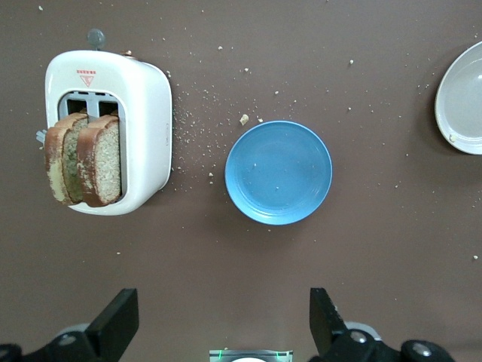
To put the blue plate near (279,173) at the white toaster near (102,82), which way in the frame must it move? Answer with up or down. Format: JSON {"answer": "up"}
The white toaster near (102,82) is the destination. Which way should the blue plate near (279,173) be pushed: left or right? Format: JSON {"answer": "left"}
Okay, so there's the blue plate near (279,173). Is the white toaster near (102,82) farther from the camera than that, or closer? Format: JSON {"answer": "closer"}
